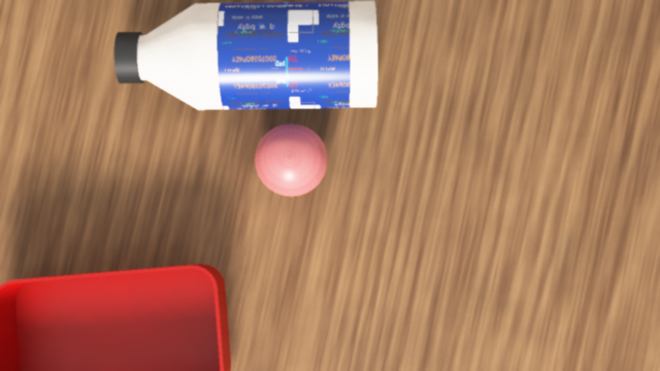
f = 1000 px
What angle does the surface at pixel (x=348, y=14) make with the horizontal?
36 deg
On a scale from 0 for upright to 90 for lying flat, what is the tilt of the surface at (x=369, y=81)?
49 deg
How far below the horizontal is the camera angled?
87 deg
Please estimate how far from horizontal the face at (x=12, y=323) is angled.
89 deg
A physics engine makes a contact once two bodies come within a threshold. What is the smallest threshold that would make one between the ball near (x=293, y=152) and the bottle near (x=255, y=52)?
0.009 m
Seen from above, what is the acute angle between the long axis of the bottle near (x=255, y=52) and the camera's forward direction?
87 deg
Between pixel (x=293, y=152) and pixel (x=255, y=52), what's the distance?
0.061 m
